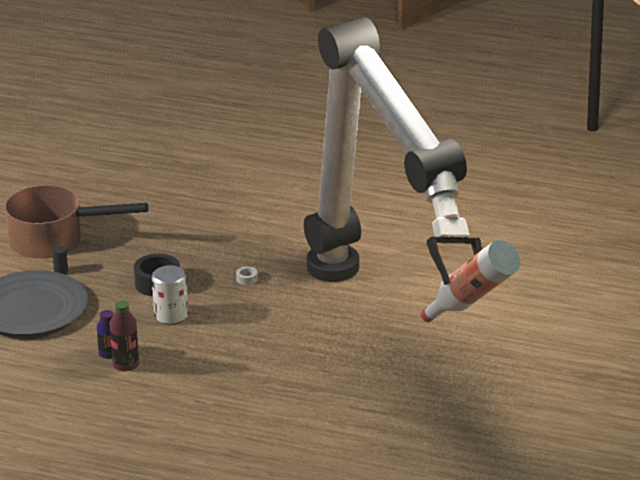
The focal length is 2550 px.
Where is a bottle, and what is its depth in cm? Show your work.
Position in the image: (475, 279)
Edge pixels: (458, 269), (479, 298)
Size in the image = √((479 − 458)² + (298 − 269)²) = 36 px
Physical size ≈ 7.3 cm
Depth = focal length × physical size / size in the image = 2550 × 7.3 / 36 = 517.1 cm
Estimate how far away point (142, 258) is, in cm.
570.1
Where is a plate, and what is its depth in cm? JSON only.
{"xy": [39, 301], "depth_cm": 564.1}
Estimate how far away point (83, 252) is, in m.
5.817
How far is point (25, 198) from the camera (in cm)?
588.7
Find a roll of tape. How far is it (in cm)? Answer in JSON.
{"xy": [244, 278], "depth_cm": 568.1}
